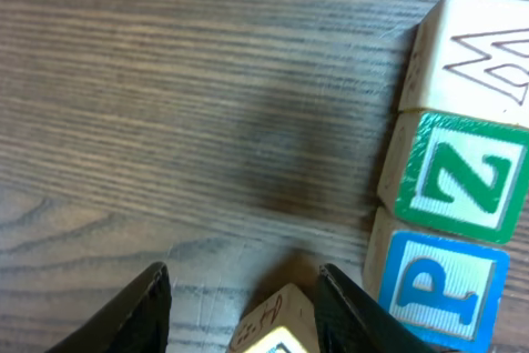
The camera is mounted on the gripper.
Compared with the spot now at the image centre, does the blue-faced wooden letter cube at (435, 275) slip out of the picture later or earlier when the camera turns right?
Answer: later
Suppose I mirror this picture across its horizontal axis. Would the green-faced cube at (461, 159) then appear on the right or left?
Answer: right
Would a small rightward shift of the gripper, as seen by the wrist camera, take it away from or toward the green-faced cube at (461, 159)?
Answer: toward
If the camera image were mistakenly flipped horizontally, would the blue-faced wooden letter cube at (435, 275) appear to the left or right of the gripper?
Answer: left
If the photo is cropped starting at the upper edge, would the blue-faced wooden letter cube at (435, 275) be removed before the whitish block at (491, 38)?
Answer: no
